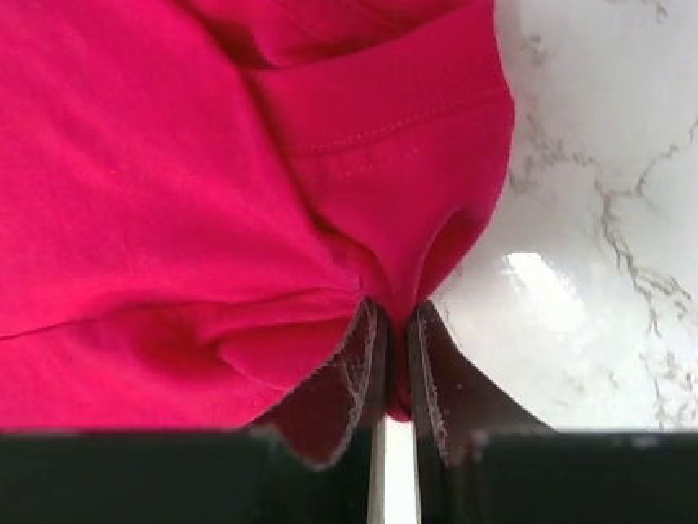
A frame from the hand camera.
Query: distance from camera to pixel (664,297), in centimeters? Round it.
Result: 14 centimeters
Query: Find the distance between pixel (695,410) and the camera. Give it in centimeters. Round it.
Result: 16 centimeters
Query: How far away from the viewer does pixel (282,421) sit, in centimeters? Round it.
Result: 8 centimeters
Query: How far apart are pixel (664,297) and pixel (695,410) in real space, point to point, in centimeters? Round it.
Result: 3 centimeters
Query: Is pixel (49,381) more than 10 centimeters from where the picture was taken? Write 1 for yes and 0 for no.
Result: 1
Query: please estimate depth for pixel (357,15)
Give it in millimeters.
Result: 138 millimeters
